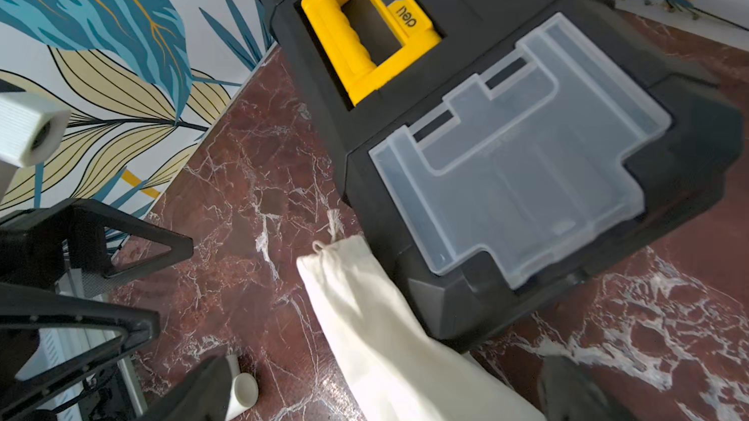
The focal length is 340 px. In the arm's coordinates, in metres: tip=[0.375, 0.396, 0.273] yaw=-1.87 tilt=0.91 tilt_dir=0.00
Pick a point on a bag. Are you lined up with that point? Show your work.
Bag: at (411, 380)
Where the gripper would land if lowered vertically: (449, 353)
Offset right in the picture ≈ -0.016 m
Offset up in the picture ≈ -0.010 m
Picture right, in the arm's axes = (cos(yaw), sin(yaw)) = (cos(-1.87), sin(-1.87)) = (-0.295, -0.956)
Picture up, in the arm's axes = (-sin(yaw), cos(yaw)) = (0.956, -0.295)
Move = offset right × picture right + offset up × picture up = -0.016 × (-0.295, -0.956) + (-0.010) × (0.956, -0.295) = (-0.005, 0.018) m
Goal = tip + move = (0.375, 0.396) + (-0.005, 0.018) = (0.370, 0.414) m
Length of the move = √((-0.005)² + 0.018²) = 0.019 m
Lined up (within 0.02 m)? 0.019 < 0.02, so yes
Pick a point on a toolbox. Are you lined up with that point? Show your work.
Toolbox: at (484, 15)
Where the gripper would land if lowered vertically: (449, 353)
Offset right in the picture ≈ 0.038 m
Offset up in the picture ≈ 0.176 m
Picture right, in the arm's axes = (cos(yaw), sin(yaw)) = (cos(-1.87), sin(-1.87)) = (-0.295, -0.956)
Picture up, in the arm's axes = (-sin(yaw), cos(yaw)) = (0.956, -0.295)
Move = offset right × picture right + offset up × picture up = 0.038 × (-0.295, -0.956) + 0.176 × (0.956, -0.295) = (0.157, -0.088) m
Goal = tip + move = (0.375, 0.396) + (0.157, -0.088) = (0.532, 0.308) m
Length of the move = √(0.157² + (-0.088)²) = 0.180 m
Lined up (within 0.02 m)? 0.180 ≥ 0.02, so no
